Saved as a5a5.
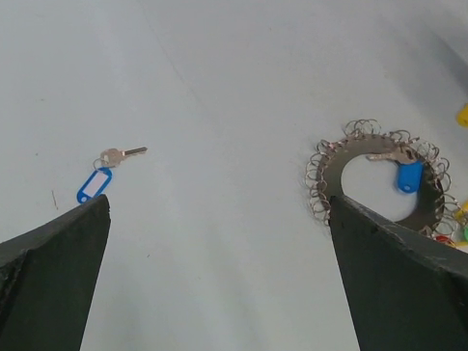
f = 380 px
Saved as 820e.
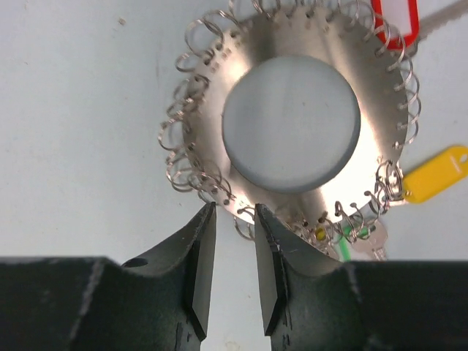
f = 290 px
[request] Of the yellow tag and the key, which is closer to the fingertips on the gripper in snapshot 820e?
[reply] The key
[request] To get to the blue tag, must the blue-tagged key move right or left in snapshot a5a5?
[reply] Left
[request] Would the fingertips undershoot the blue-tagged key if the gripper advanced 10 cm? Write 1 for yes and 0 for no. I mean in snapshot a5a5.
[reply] 1
